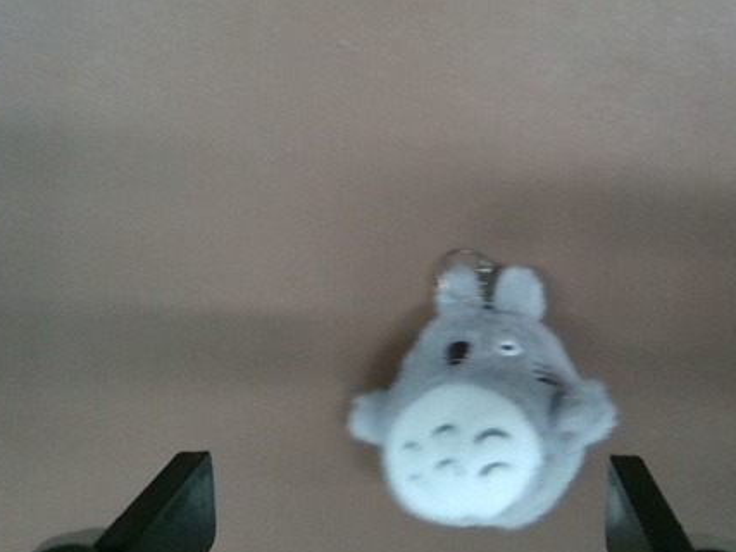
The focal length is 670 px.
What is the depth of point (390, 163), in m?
0.282
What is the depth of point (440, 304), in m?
0.292
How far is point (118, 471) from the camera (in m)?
0.294
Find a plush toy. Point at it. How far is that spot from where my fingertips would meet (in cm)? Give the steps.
Where the fingertips would meet: at (409, 493), depth ~ 16.4 cm
Plush toy: at (486, 421), depth ~ 24.0 cm
Ahead = object depth - fingertip depth = 24.0 - 16.4 = 7.6 cm
Right of the fingertips ~ 2.3 cm
Down from the fingertips ~ 0.3 cm
Total distance = sqrt(ahead**2 + right**2 + down**2) = sqrt(7.6**2 + 2.3**2 + 0.3**2) = 7.9 cm
